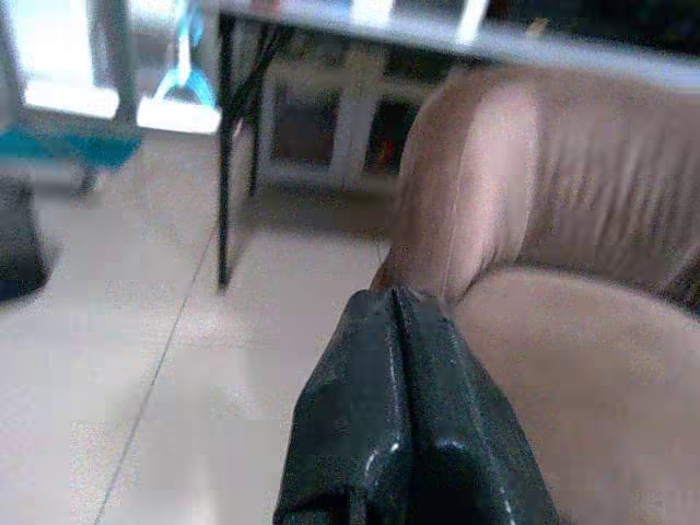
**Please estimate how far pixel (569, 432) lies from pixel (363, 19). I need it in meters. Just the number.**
0.786

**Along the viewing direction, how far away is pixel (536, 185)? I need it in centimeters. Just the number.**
80.7

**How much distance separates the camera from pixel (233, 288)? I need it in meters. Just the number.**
1.258

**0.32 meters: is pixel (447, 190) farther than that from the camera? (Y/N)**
Y.

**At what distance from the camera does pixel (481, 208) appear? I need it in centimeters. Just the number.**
68.3

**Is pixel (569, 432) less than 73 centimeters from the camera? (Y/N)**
Y.

